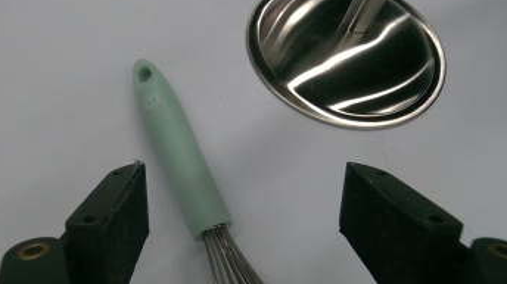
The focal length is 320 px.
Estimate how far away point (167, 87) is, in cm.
19.4
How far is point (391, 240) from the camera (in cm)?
7.8
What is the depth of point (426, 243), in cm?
6.7
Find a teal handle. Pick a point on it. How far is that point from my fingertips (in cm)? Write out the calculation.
Where the fingertips would meet: at (239, 184), depth: about 11.2 cm
Teal handle: at (202, 205), depth: about 15.7 cm
Ahead = object depth - fingertip depth = 15.7 - 11.2 = 4.5 cm
Right of the fingertips: about -1.4 cm
Down from the fingertips: about 1.3 cm
Total distance = sqrt(ahead^2 + right^2 + down^2) = sqrt(4.5^2 + (-1.4)^2 + 1.3^2) = 4.9 cm
